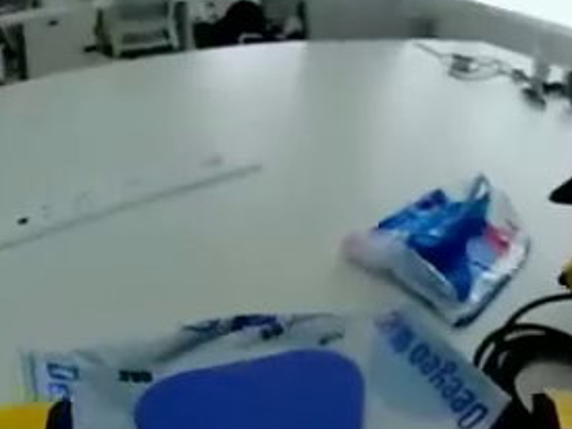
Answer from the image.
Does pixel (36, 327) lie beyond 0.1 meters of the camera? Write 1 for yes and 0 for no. 1
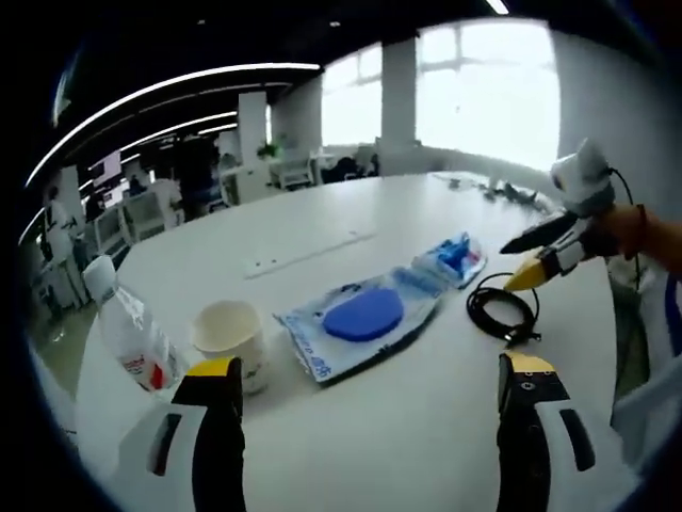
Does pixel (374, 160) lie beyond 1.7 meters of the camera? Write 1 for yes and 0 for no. 1
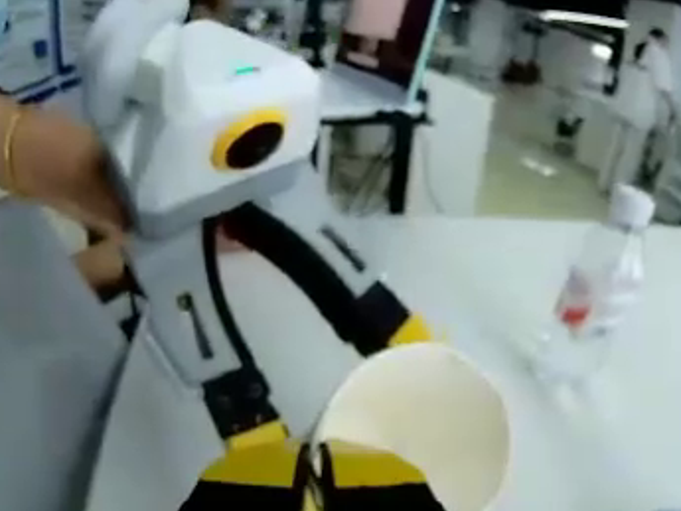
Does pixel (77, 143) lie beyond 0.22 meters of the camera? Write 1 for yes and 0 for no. 0
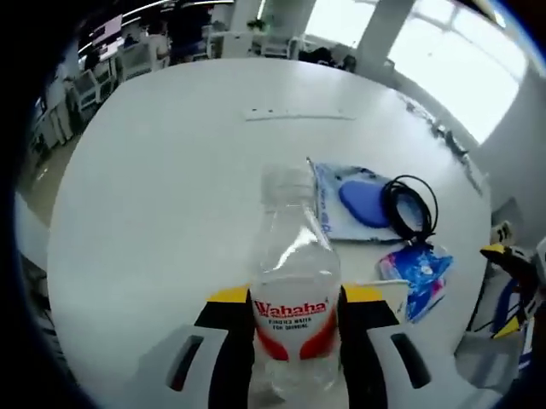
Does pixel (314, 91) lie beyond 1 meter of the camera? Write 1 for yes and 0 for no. 0
